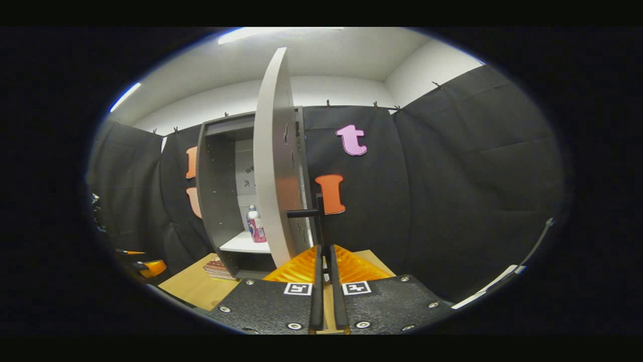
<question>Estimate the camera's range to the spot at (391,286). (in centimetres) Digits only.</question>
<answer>5.6</answer>
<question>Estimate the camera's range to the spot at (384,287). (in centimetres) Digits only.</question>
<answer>5.6</answer>
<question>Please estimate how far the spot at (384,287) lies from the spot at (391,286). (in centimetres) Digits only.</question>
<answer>0.3</answer>
